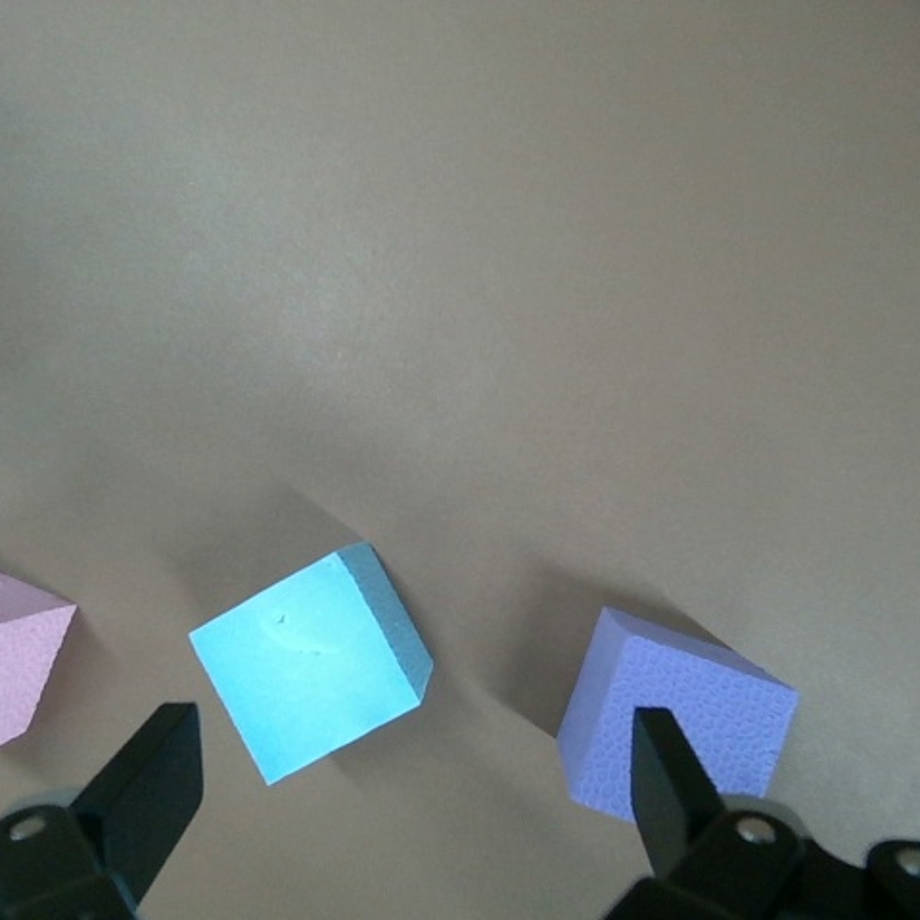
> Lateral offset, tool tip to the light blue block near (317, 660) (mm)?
39 mm to the left.
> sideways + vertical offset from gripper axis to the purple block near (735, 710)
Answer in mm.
101 mm to the right, then 26 mm down.
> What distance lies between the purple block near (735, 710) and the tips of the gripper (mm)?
132 mm.
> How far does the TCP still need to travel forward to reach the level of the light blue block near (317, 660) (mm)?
88 mm.
